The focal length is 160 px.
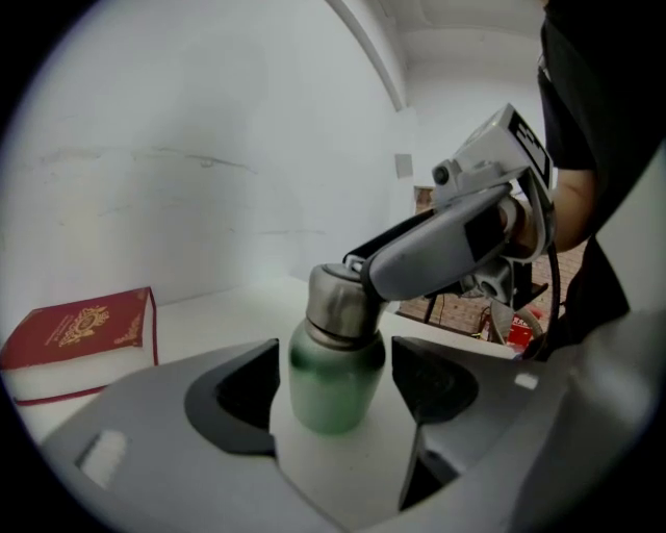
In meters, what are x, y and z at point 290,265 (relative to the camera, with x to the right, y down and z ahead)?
(-0.144, 0.003, 0.498)

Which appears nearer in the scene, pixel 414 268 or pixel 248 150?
pixel 414 268

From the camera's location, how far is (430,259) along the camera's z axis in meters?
0.061

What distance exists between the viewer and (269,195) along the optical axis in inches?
14.79

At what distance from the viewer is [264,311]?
286 millimetres

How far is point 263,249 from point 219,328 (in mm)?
240

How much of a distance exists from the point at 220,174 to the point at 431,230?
39.3cm

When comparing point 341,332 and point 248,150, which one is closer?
point 341,332

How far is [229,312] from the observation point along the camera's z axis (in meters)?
0.259

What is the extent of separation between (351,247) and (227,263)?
0.605 meters

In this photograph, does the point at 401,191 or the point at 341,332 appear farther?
the point at 401,191

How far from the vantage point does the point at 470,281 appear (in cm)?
12.0

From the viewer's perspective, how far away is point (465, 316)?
44.39 inches

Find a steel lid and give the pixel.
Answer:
(336, 301)

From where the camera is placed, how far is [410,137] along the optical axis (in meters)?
1.092

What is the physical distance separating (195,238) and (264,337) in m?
0.245

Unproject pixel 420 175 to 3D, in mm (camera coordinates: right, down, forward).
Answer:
(748, -784, 1163)

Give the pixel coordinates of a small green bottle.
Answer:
(331, 385)

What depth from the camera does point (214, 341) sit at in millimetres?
185
